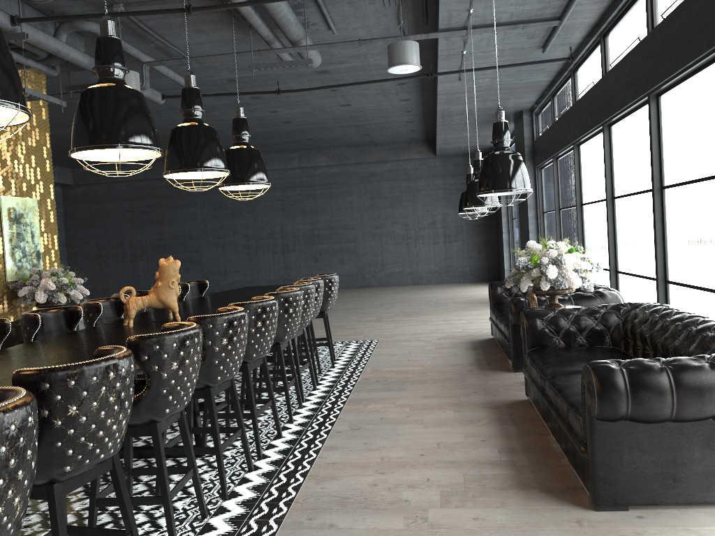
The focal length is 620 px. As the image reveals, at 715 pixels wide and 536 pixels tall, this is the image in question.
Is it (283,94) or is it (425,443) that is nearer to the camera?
(425,443)

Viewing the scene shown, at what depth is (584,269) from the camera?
5.51 meters

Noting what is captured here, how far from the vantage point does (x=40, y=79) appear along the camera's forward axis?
28.3 feet

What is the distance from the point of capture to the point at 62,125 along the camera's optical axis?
1331cm

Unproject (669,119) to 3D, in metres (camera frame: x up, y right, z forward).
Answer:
(1.26, 2.76, 5.47)

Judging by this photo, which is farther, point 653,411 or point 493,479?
point 493,479

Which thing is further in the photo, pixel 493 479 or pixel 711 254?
pixel 711 254

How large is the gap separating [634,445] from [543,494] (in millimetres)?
594

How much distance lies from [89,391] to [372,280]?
55.2ft

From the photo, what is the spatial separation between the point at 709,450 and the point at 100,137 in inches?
157

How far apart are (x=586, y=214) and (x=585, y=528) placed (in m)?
6.30

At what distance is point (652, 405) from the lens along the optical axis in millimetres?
2989

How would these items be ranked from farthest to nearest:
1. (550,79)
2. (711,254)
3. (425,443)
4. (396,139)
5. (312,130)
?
1. (396,139)
2. (312,130)
3. (550,79)
4. (711,254)
5. (425,443)

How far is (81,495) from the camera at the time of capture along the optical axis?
3.84 metres

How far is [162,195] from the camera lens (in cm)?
1973

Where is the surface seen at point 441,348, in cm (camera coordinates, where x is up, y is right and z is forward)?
(-113, 110, 807)

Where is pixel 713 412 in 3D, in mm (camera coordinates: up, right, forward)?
(-733, 1726, 3004)

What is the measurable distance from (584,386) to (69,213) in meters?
20.0

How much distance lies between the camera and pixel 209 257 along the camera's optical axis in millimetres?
19632

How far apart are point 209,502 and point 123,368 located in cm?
156

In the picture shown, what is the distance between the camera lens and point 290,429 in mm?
4935

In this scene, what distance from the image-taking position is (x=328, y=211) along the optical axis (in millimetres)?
19103

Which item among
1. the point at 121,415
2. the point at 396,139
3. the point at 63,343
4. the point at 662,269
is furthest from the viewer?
the point at 396,139
